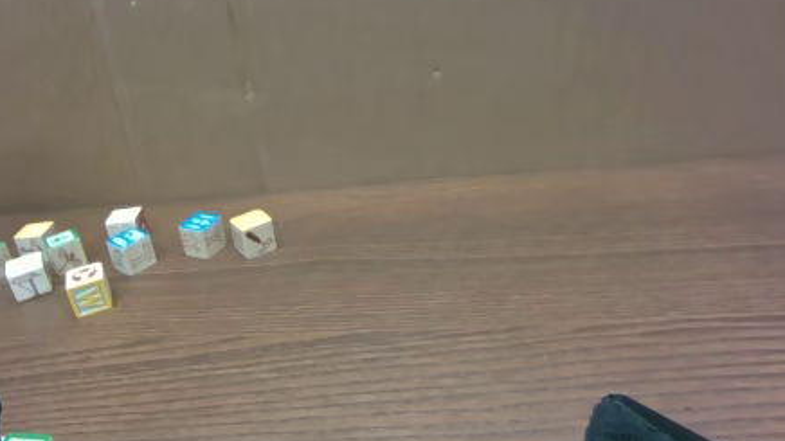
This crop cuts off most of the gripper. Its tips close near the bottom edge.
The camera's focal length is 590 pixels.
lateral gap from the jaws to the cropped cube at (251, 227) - 0.053 meters to the left
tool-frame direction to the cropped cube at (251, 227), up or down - down
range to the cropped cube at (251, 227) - 0.516 meters
